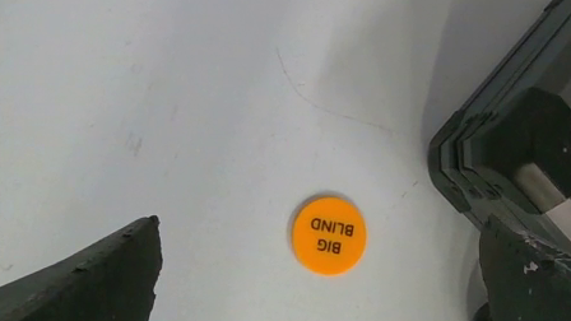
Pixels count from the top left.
The physical width of the orange button comes out to 1.9 in.
